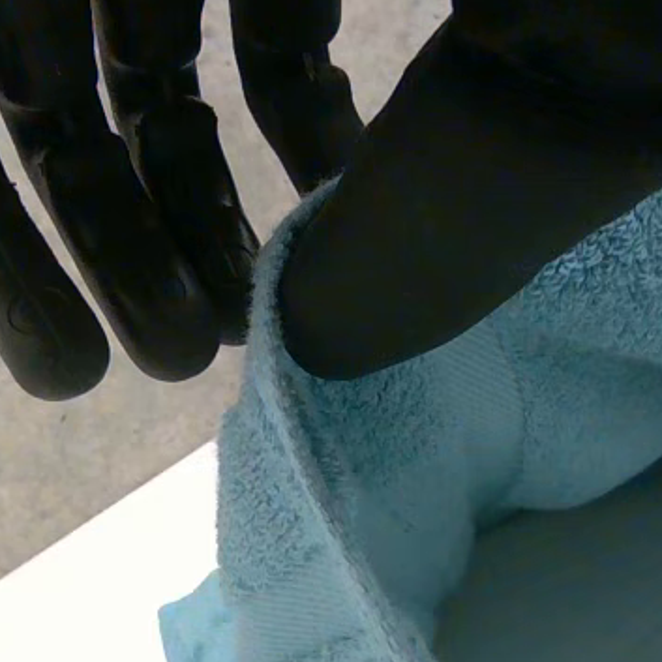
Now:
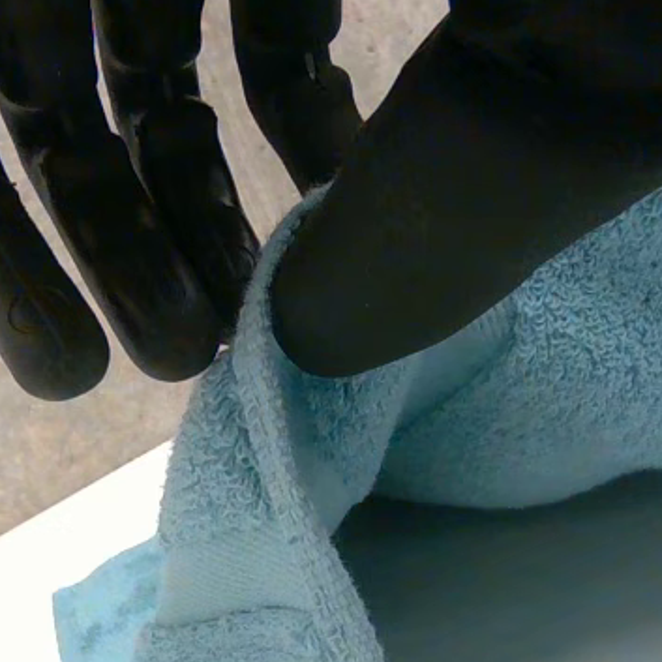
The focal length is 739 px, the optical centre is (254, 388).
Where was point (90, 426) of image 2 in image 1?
[60, 480]
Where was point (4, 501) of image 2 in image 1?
out of view
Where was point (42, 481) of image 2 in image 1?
[16, 537]
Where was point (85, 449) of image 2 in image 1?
[56, 504]
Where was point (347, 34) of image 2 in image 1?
hidden
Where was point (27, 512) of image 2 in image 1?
[3, 569]
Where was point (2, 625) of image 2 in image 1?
out of view
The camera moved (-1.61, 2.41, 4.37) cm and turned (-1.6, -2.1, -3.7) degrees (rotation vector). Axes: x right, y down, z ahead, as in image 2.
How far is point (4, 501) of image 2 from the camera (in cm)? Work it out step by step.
Same point in image 1: out of view, so can't triangulate
Estimated depth ~ 67.1 cm
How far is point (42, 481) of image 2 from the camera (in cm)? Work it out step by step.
Same point in image 1: (16, 537)
Lens distortion: small
Corrected for the turn = (16, 537) rotated by (1.6, 2.1, 3.7) degrees = (38, 500)
Disparity in y = 500 - 481 = 19 px
Pixels from centre = 500 - 388 = 112 px
Depth = (focal length * move down - pixels from centre * move ahead) / disparity = (739 * 2.41 - 112 * 4.37) / 19 = (1780.99 - 489.44) / 19 = 1291.55 / 19 = 68.0 cm
